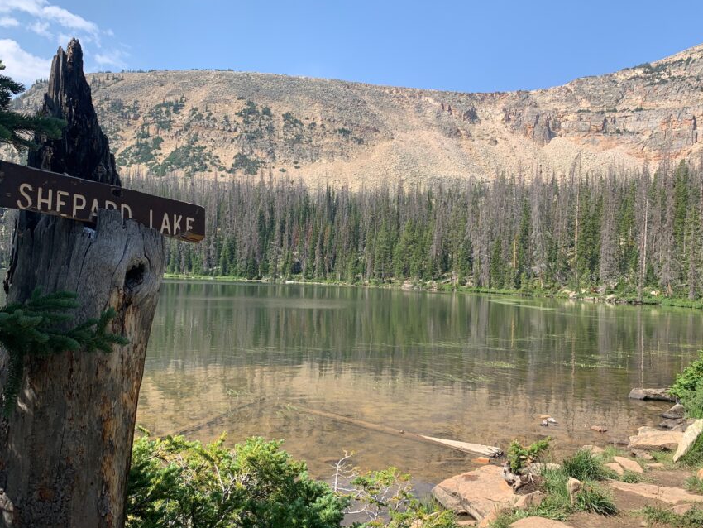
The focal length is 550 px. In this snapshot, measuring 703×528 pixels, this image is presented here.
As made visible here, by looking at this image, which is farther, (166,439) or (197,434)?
(197,434)

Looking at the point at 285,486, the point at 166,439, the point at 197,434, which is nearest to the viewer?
the point at 285,486

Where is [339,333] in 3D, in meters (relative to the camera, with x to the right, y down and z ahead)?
(-0.59, 3.41, 27.32)

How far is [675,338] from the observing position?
27.7 metres

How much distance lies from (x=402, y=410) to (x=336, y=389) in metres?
2.59

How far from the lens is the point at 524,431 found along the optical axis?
39.1 ft

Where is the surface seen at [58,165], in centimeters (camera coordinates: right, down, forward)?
(-174, -59, 328)

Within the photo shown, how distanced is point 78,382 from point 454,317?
36044 millimetres

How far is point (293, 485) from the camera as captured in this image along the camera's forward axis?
163 inches

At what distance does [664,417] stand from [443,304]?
122 feet

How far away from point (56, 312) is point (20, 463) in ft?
2.39

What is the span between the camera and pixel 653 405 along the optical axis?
47.1ft

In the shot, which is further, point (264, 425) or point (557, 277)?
point (557, 277)

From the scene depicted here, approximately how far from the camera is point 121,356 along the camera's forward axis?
2.76 metres

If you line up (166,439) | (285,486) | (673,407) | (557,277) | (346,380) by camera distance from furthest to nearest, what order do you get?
(557,277)
(346,380)
(673,407)
(166,439)
(285,486)

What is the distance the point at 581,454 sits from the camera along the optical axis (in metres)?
7.63

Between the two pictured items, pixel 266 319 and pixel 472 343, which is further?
pixel 266 319

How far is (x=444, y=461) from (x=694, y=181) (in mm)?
78157

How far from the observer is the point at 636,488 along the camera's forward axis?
7.08 metres

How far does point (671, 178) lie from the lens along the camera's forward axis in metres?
72.4

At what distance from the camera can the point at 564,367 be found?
19668mm

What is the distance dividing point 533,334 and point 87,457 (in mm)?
28250

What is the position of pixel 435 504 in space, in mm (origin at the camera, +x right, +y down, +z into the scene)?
(1144, 3274, 7575)
